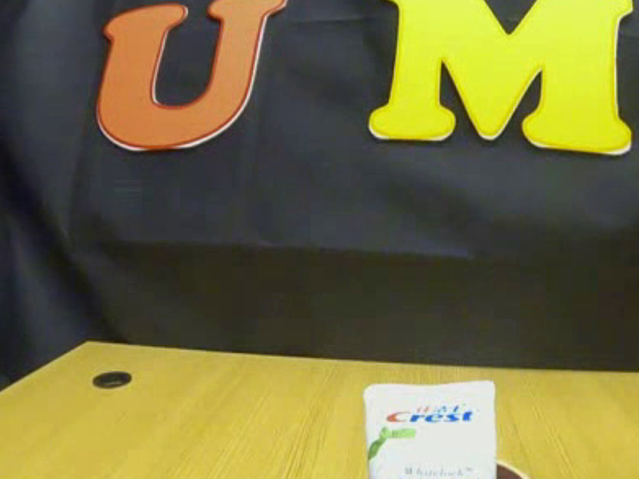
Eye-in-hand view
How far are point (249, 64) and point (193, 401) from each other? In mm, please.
508
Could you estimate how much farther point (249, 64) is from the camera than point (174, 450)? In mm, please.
278
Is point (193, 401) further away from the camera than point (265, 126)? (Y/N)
N
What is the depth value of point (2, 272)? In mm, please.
759
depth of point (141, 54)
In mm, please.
735
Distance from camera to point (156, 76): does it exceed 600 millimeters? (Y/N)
Y
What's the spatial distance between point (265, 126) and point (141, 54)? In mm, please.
259
